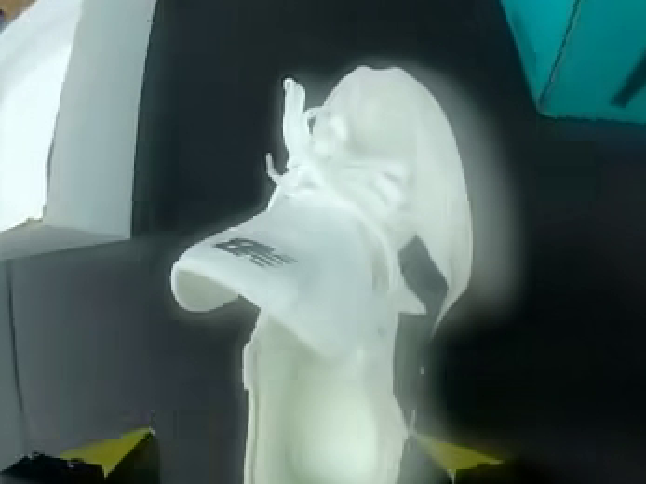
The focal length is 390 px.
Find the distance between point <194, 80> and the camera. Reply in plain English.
Depth: 0.326 metres.
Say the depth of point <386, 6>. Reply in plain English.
I'd say 0.280 metres.
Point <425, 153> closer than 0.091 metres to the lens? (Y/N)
N
